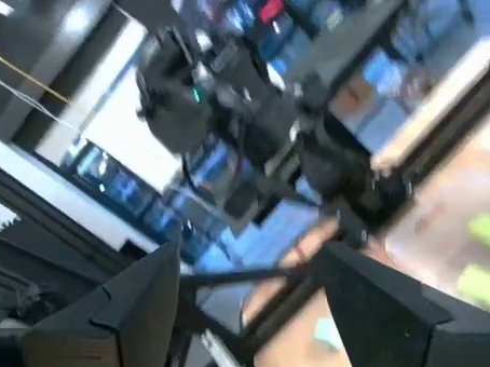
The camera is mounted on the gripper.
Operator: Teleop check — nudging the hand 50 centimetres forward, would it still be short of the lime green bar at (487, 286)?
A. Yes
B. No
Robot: B
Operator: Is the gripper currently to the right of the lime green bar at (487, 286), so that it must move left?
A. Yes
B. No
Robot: B
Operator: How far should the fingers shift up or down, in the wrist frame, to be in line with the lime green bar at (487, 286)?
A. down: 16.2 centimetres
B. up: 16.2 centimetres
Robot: A
